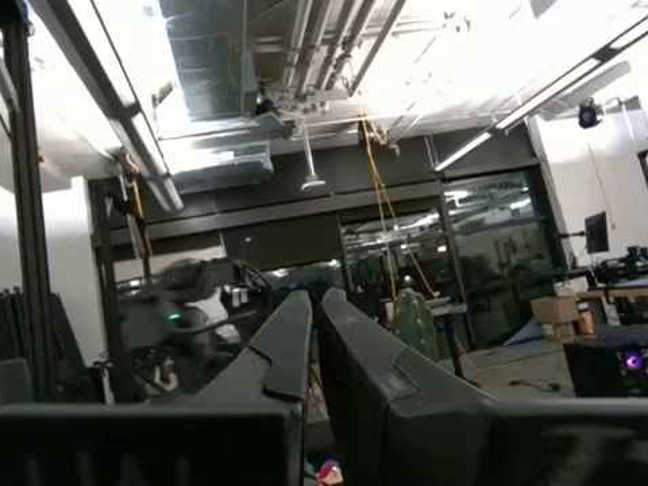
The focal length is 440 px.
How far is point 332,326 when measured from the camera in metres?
0.086

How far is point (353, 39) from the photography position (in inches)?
132.36

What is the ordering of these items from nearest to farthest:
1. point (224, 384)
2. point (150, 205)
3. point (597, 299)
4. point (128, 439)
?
point (128, 439) → point (224, 384) → point (597, 299) → point (150, 205)

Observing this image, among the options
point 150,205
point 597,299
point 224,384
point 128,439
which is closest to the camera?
point 128,439

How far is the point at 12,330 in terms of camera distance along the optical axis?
3356 millimetres

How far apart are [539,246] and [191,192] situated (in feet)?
14.047

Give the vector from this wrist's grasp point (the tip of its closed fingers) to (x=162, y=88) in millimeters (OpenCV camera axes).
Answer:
(-1262, -1227, 3207)

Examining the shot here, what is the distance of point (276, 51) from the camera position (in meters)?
3.358

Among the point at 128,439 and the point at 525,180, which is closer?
the point at 128,439

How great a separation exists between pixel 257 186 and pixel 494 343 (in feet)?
11.041

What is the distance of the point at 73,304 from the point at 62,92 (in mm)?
1970

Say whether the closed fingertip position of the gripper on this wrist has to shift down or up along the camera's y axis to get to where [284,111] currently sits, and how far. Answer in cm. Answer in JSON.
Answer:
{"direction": "up", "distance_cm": 120.5}

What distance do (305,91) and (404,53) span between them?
89.3 centimetres

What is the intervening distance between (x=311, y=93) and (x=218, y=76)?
110.6 cm

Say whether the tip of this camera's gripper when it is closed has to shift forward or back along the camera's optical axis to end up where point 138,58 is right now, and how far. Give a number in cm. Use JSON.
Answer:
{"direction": "forward", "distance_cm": 280.9}

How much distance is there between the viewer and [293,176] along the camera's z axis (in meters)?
5.446

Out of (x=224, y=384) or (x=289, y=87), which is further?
(x=289, y=87)

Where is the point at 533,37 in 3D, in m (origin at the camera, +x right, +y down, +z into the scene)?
(1.777, -1.758, 3.914)

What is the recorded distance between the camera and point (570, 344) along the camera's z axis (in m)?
3.547

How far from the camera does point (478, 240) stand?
5531mm

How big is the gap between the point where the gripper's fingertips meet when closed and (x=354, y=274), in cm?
521.7

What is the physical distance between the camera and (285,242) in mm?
5286

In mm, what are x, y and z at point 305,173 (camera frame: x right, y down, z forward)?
(-240, -861, 5457)

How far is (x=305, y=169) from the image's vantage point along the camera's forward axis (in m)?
5.468

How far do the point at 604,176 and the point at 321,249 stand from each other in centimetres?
317.4

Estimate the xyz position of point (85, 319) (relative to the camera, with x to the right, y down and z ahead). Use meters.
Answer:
(-2.237, 0.716, 3.921)

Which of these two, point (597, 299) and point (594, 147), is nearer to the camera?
point (597, 299)
